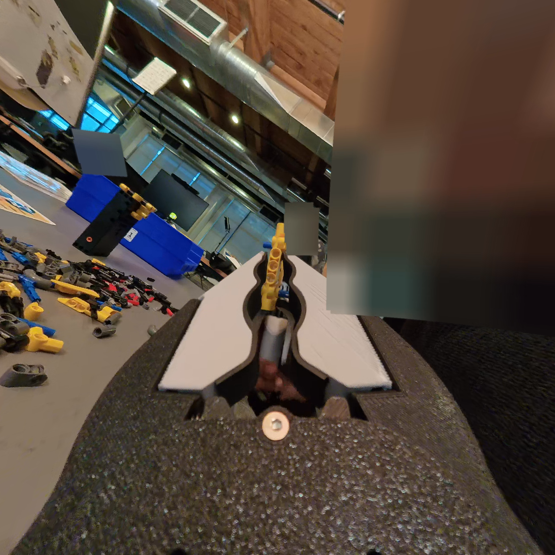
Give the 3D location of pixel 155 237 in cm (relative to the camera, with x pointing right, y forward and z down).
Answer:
(-28.5, 54.4, -9.3)

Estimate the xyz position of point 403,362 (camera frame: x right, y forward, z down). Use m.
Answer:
(0.038, 0.070, 0.026)

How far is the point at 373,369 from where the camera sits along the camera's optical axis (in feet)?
0.225

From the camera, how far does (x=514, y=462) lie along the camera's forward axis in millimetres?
131

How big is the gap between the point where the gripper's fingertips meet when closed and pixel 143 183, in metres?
2.393

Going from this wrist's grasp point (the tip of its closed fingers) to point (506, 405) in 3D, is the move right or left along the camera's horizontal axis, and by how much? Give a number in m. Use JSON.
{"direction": "right", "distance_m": 0.147}

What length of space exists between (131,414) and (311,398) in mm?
50

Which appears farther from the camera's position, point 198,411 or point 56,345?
point 56,345

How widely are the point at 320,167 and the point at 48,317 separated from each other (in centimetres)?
440.5

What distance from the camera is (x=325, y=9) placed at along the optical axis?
182.0 centimetres

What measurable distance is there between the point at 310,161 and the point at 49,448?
4.654m

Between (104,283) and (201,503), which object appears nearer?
(201,503)

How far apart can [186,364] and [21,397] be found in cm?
10.6

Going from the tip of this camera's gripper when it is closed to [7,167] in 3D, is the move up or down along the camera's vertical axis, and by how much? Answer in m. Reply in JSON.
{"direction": "up", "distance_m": 0.203}

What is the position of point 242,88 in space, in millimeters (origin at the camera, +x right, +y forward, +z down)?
(-421, 2769, -2250)

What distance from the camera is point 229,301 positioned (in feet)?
0.308

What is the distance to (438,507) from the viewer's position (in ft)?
0.134

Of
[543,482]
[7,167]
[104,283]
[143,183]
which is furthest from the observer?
[143,183]

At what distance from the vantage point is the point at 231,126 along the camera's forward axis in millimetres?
4913

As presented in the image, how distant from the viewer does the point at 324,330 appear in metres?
0.081

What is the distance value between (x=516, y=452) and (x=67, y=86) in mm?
694

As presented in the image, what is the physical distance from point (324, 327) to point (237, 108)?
5163 mm

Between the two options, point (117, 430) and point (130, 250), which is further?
point (130, 250)

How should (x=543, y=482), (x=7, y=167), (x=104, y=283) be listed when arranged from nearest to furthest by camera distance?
(x=543, y=482) < (x=104, y=283) < (x=7, y=167)

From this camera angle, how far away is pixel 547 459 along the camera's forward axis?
12.2cm

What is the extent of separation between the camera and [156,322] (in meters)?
0.283

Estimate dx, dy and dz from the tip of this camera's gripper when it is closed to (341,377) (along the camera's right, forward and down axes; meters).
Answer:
(0.018, -0.087, 0.043)
